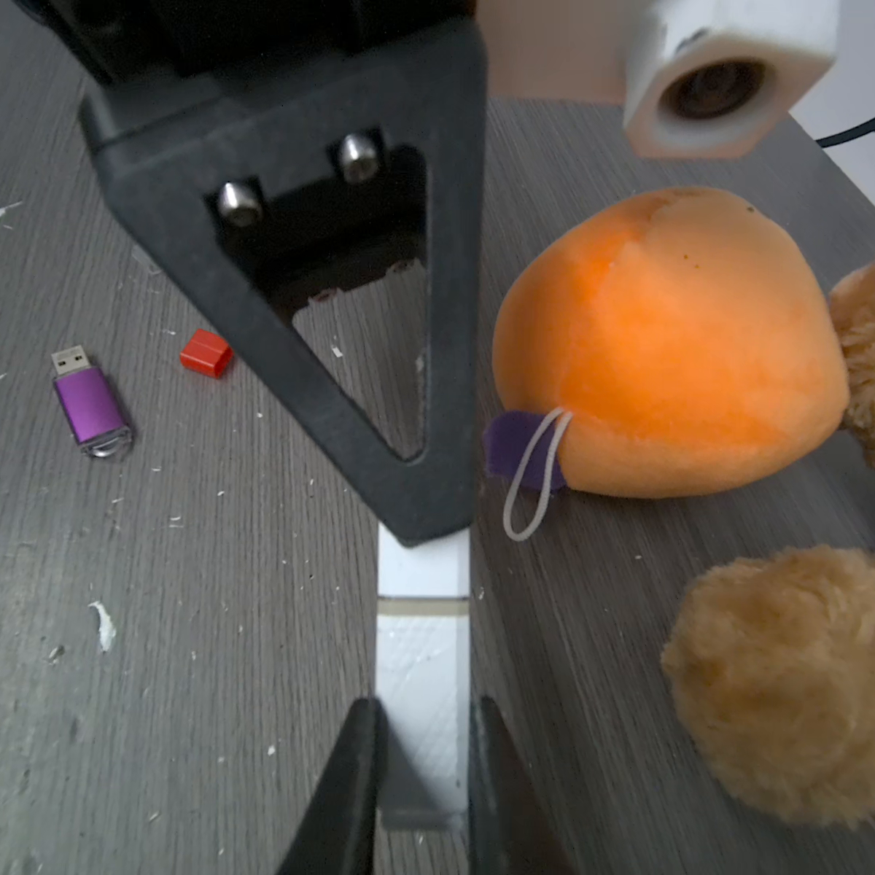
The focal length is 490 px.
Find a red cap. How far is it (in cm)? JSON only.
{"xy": [205, 354], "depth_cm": 20.9}
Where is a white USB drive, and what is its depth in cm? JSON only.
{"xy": [421, 660], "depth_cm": 9.0}
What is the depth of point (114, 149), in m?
0.077
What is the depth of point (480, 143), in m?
0.081
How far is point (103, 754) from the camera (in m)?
0.141
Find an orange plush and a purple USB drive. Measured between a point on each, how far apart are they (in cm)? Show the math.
Orange plush: pixel (663, 341), depth ≈ 14.4 cm
Purple USB drive: pixel (90, 405), depth ≈ 18.9 cm
Gap across the image ≈ 20.0 cm
Depth gap = 18.9 - 14.4 = 4.5 cm
Distance = sqrt(gap across the image^2 + depth gap^2) = sqrt(20.0^2 + 4.5^2) = 20.5 cm
